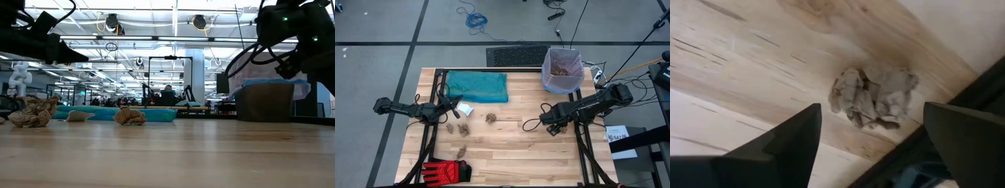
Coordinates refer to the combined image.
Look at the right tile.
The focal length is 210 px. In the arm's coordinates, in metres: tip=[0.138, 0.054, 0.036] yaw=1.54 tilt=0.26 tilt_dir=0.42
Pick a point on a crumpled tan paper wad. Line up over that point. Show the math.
Crumpled tan paper wad: pixel (872, 97)
Going straight down, the gripper lands at: (858, 61)
Offset right in the picture ≈ 0.009 m
Offset up in the picture ≈ -0.023 m
Picture right, in the arm's axes = (cos(yaw), sin(yaw)) = (cos(1.54), sin(1.54)) = (0.031, 1.000)
Picture up, in the arm's axes = (-sin(yaw), cos(yaw)) = (-1.000, 0.031)
Move = offset right × picture right + offset up × picture up = 0.009 × (0.031, 1.000) + (-0.023) × (-1.000, 0.031) = (0.023, 0.008) m
Goal = tip + move = (0.138, 0.054) + (0.023, 0.008) = (0.161, 0.062) m
Distance to move = √(0.023² + 0.008²) = 0.024 m
Lined up before moving (within 0.02 m)? 0.024 ≥ 0.02, so no
